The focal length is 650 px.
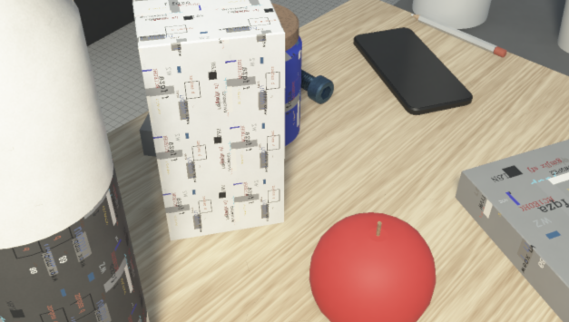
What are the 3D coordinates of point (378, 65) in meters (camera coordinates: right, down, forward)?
(0.095, -0.096, 0.656)

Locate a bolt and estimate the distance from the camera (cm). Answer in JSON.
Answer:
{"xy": [317, 87], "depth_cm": 60.3}

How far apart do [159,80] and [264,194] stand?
124 mm

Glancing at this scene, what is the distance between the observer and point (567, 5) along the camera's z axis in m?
0.678

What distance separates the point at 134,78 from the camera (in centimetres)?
175.1

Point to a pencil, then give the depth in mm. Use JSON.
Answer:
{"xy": [461, 35], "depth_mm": 707}

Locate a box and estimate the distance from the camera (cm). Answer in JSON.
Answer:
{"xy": [215, 107], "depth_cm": 41.7}

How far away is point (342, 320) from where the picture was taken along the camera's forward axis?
38.9cm

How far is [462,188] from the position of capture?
507mm

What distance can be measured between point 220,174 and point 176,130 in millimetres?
50

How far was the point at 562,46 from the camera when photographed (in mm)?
703

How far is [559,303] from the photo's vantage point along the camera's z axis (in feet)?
1.404

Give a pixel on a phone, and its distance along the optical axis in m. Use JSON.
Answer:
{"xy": [412, 71], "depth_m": 0.649}

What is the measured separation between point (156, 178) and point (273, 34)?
0.197m

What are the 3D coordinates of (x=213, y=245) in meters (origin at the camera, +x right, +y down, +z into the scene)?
(-0.052, 0.062, 0.482)

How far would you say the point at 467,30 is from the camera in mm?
733

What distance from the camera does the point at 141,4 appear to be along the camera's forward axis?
0.417 meters

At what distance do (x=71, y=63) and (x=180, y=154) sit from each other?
18.5 centimetres
